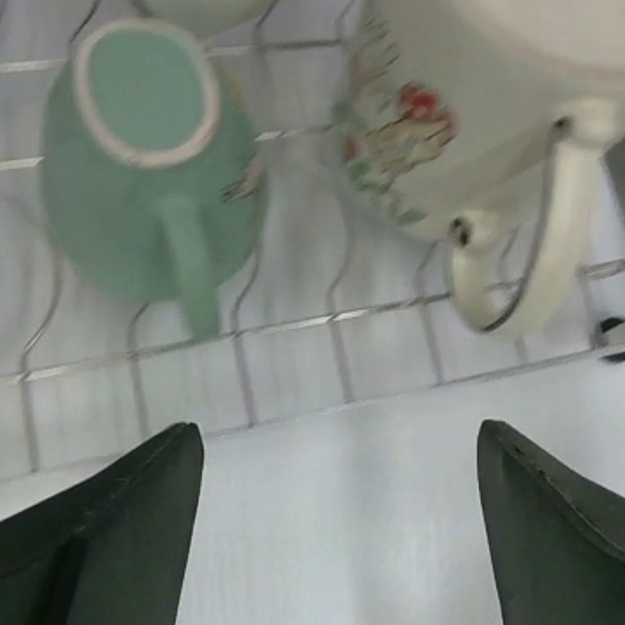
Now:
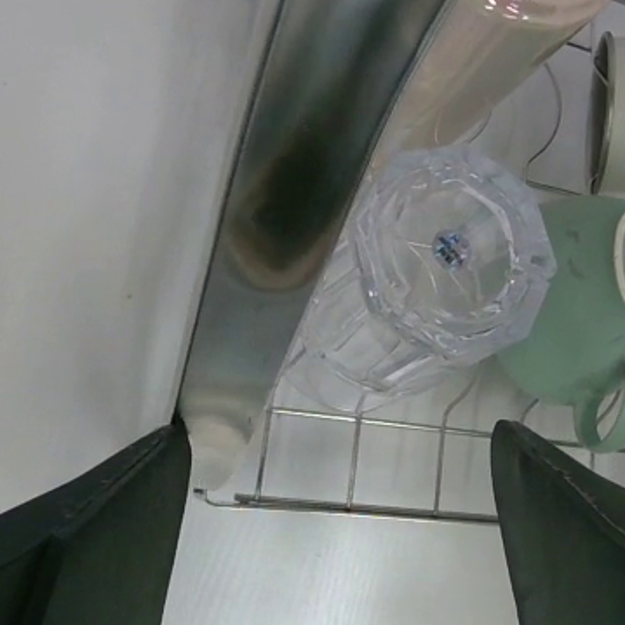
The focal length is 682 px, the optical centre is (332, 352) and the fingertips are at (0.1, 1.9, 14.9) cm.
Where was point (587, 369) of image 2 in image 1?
[141, 248]
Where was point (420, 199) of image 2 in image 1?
out of view
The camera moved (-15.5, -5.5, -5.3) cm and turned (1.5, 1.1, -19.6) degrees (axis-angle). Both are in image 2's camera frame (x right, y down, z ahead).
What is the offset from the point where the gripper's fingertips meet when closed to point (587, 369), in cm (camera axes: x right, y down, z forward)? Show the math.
In image 1: (141, 248)
Lens distortion: small
With the camera's turn undone = (141, 248) rotated by (-1.5, -1.1, 19.6) degrees = (171, 205)
Shift in x = 171 - 587 = -416 px
Pixels from centre = 171 - 332 = -161 px
Depth = (focal length * move right - pixels from centre * move ahead) / shift = (682 * (-15.5) - (-161) * (-5.3)) / (-416) = (-10571 - 853.3) / (-416) = -11424.3 / (-416) = 27.5 cm
Right of the camera = (x - centre x) * depth / focal length = (587 - 332) * 27.5 / 682 = 10.3 cm
Down from the camera = (y - centre y) * depth / focal length = (369 - 352) * 27.5 / 682 = 0.7 cm
From the fingertips = (right, down, depth) - fingertips = (10.3, 0.7, 27.5) - (0.1, 1.9, 14.9) = (10.2, -1.2, 12.6) cm
Between the fingers? no
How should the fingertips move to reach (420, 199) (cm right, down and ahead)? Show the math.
In image 1: out of view, so can't triangulate
Depth by eye: about 20.5 cm
Right of the camera = (x - centre x) * depth / focal length = (420 - 332) * 20.5 / 682 = 2.6 cm
Down from the camera = (y - centre y) * depth / focal length = (199 - 352) * 20.5 / 682 = -4.6 cm
From the fingertips = (right, down, depth) - fingertips = (2.6, -4.6, 20.5) - (0.1, 1.9, 14.9) = (2.5, -6.5, 5.6) cm
Between the fingers? no
